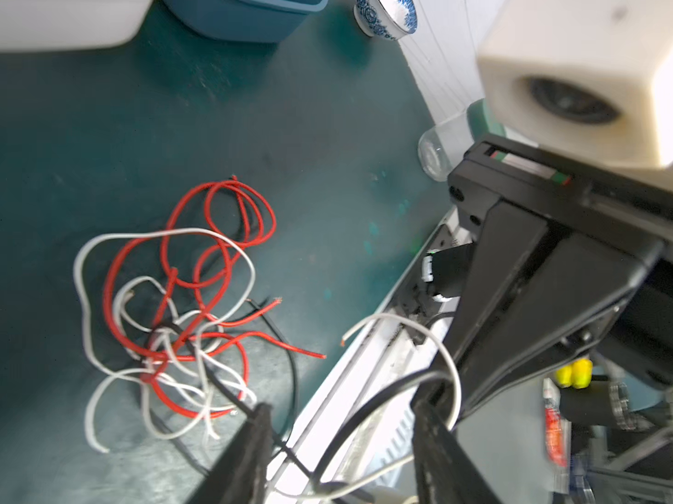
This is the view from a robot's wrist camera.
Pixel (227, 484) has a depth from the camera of 63 mm.
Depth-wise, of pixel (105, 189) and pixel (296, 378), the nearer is pixel (105, 189).
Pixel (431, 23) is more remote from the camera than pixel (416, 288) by 154 mm.
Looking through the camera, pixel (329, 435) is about 277 mm away.
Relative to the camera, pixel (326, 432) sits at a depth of 275 mm.
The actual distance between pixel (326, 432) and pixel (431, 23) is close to 631 mm.
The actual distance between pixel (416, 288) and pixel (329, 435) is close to 196 mm.
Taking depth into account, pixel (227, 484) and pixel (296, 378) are 211 mm apart.
